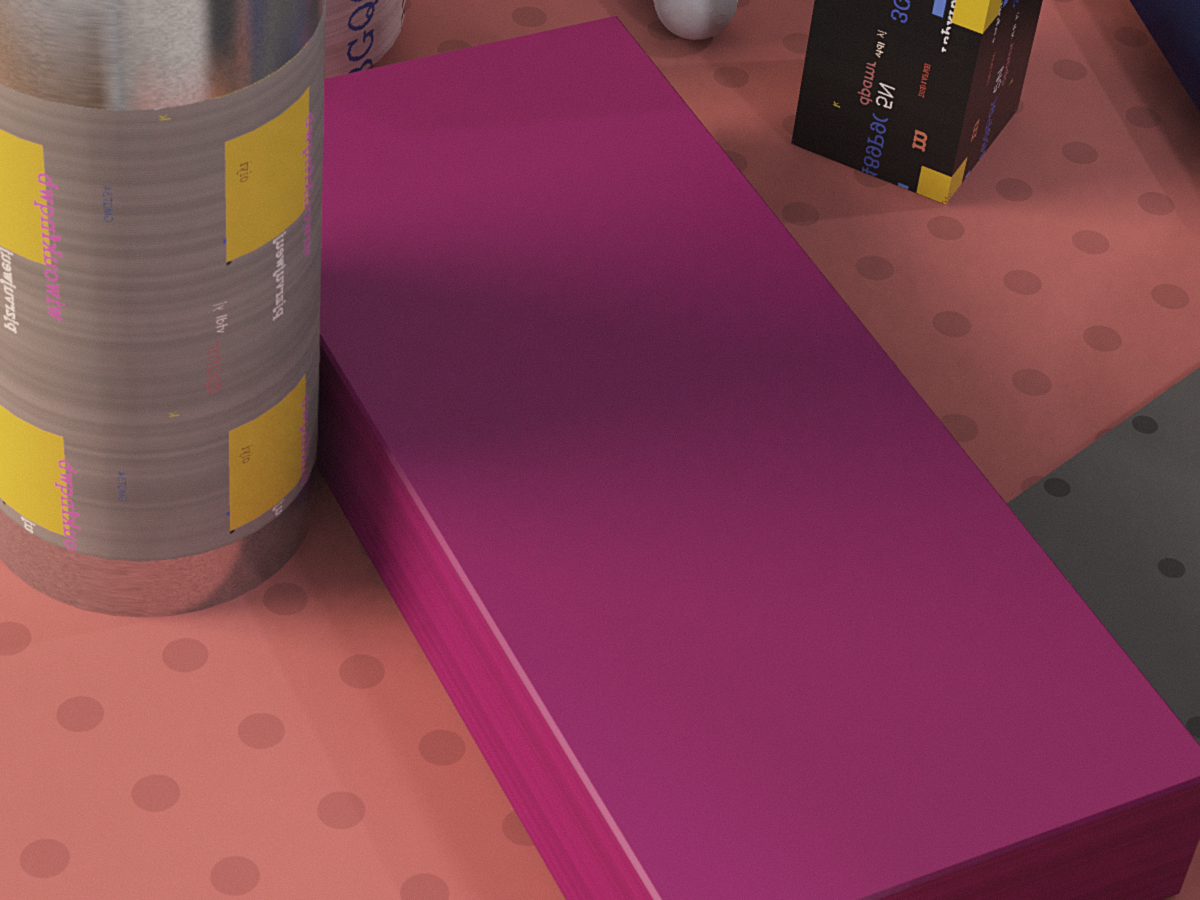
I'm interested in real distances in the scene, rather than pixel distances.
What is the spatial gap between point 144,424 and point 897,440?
137 mm

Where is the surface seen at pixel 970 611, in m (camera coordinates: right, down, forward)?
(0.064, 0.028, 0.481)

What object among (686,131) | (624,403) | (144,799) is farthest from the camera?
(686,131)

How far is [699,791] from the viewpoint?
0.447m

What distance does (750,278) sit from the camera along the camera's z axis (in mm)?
540

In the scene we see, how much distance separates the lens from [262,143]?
1.466ft

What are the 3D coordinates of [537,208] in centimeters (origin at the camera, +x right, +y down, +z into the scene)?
(-1.2, -4.8, 55.0)

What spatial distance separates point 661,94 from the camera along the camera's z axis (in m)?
0.581

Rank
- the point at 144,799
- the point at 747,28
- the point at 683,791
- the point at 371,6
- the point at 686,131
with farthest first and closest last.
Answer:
1. the point at 747,28
2. the point at 371,6
3. the point at 686,131
4. the point at 144,799
5. the point at 683,791

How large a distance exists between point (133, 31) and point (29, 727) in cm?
13.5

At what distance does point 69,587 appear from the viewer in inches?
19.95

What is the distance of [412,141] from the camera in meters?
0.563

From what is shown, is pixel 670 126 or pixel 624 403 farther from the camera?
pixel 670 126

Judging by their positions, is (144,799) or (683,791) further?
(144,799)

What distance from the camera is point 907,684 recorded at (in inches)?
18.40

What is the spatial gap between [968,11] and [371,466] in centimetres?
16.9

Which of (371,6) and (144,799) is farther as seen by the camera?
(371,6)

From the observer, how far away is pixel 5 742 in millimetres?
486

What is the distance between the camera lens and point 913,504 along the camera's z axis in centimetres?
49.9

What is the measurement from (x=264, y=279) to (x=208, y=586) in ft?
0.227

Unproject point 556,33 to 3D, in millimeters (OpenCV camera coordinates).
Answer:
(-9, -89, 594)

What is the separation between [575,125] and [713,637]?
5.59 inches
